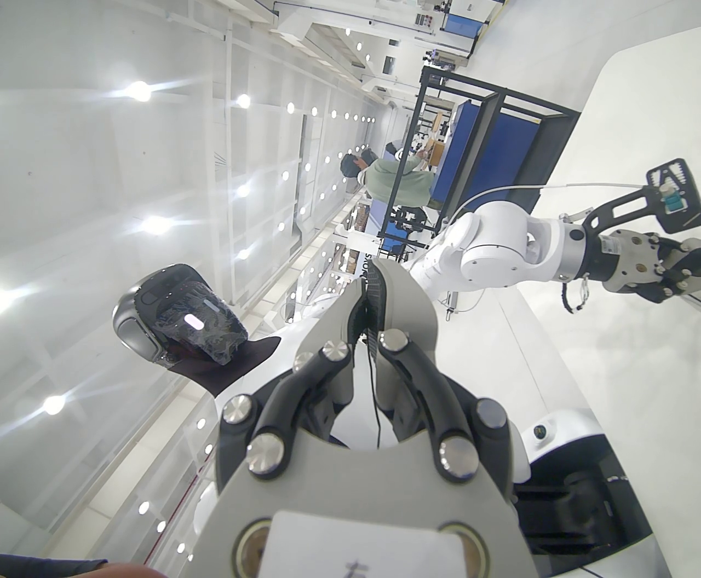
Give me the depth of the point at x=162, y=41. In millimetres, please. That's 2831 mm.
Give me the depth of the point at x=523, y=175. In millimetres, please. About 1486 mm.
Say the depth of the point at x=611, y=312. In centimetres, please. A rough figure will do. It's about 43 cm away.
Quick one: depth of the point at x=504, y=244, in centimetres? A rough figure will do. It's about 32 cm away.
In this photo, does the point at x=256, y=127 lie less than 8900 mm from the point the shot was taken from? yes
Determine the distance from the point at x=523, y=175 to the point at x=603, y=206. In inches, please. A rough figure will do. Estimated: 58 in.
